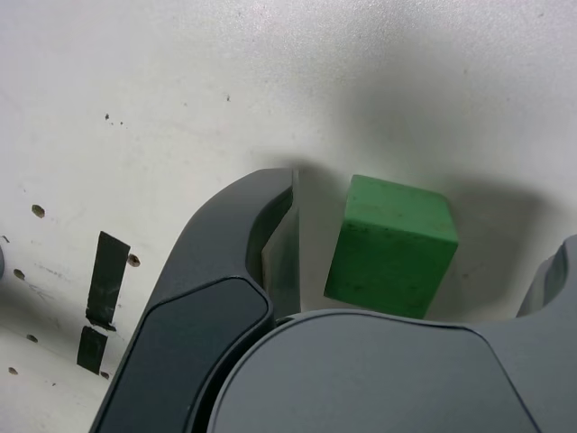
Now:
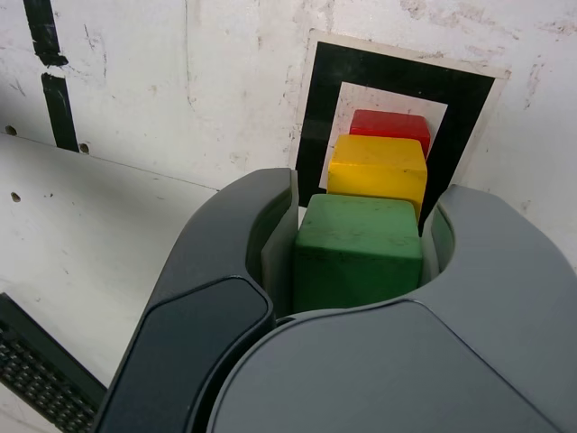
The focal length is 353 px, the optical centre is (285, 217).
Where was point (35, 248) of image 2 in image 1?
[15, 403]
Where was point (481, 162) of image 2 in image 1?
out of view
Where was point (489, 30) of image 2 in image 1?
out of view
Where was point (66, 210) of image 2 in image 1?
[64, 397]
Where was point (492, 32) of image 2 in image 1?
out of view
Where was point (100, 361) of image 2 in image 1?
out of view
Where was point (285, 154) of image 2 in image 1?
out of view
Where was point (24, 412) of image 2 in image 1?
out of view
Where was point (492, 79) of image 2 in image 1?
out of view
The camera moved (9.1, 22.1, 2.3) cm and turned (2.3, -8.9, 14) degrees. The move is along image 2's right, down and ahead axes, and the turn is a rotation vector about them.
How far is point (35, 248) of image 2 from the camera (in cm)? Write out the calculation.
Same point in image 1: (15, 403)
Lens distortion: small
Without the rotation = (15, 403) rotated by (-2.3, 8.9, -14) degrees = (137, 454)
Parallax in y = 454 - 248 = 206 px
Pixels from centre = 454 - 217 = 237 px
Depth = (focal length * move down - pixels from centre * move ahead) / parallax = (353 * 22.1 - 237 * 2.3) / 206 = (7801.3 - 545.1) / 206 = 7256.2 / 206 = 35.2 cm
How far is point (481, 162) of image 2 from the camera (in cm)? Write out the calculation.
Same point in image 1: out of view, so can't triangulate
Estimated depth ≈ 20.9 cm
